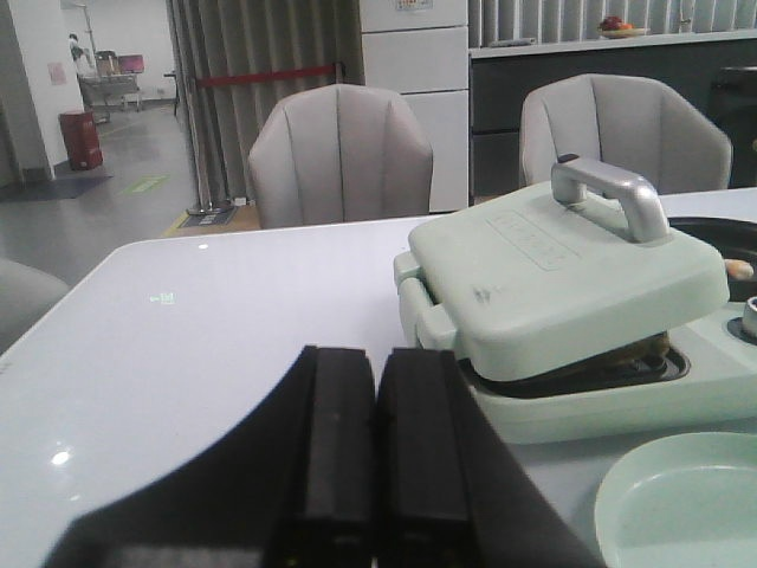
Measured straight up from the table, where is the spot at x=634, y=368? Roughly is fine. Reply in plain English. Its height is 6 cm.
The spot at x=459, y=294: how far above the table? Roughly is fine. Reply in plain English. Its height is 10 cm.
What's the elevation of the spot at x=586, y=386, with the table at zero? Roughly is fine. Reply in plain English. It's 6 cm up.
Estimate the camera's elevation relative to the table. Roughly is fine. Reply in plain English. The camera is at 27 cm.
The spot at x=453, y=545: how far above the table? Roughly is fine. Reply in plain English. Its height is 22 cm.
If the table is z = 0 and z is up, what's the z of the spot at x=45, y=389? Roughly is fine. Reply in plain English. Its height is 0 cm.
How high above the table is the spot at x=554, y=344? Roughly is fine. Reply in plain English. It's 10 cm up.
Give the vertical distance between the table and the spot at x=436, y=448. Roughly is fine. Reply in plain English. Its height is 22 cm.
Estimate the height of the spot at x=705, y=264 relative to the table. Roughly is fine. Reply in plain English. Its height is 13 cm.
